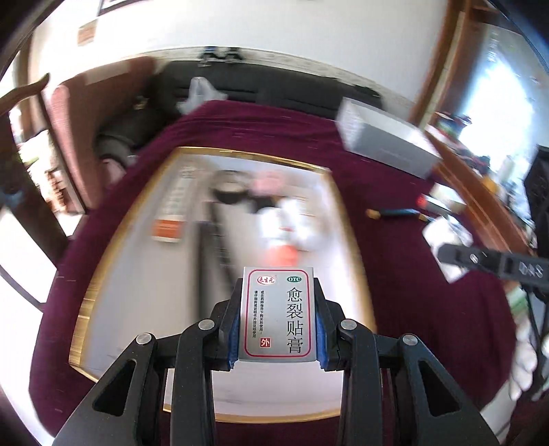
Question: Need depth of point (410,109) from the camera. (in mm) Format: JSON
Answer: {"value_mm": 1418}

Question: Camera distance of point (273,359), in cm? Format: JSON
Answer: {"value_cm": 7.9}

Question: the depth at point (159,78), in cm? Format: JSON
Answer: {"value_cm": 104.2}

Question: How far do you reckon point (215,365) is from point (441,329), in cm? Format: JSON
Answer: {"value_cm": 29.6}

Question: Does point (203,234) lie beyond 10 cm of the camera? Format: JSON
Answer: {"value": true}

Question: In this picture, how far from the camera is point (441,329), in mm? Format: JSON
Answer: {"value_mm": 199}

